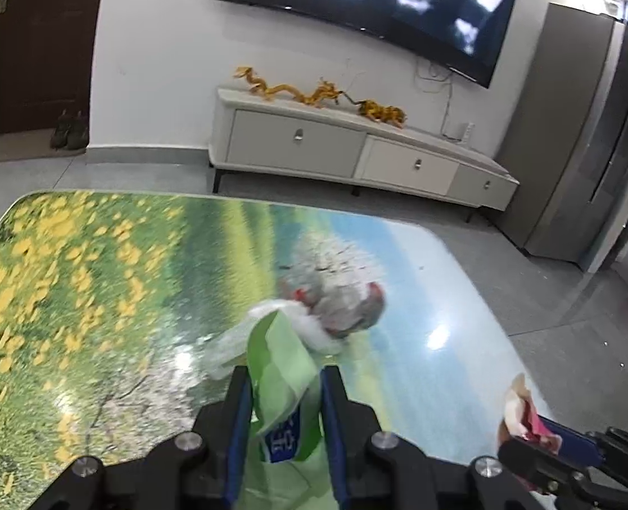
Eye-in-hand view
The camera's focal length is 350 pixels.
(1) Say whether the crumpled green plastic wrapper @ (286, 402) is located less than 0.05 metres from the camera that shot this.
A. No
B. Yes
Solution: A. No
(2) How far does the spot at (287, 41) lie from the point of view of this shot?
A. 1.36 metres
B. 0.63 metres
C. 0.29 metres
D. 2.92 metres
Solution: A. 1.36 metres
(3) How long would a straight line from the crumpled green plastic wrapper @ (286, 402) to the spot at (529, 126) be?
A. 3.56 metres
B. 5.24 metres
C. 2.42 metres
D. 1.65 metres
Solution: C. 2.42 metres
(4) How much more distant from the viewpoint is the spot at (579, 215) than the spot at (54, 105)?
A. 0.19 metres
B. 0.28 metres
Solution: B. 0.28 metres
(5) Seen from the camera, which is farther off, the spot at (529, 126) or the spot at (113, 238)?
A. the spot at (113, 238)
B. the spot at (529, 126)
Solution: B. the spot at (529, 126)
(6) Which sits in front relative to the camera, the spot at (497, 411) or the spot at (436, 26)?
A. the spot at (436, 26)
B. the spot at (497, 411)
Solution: B. the spot at (497, 411)
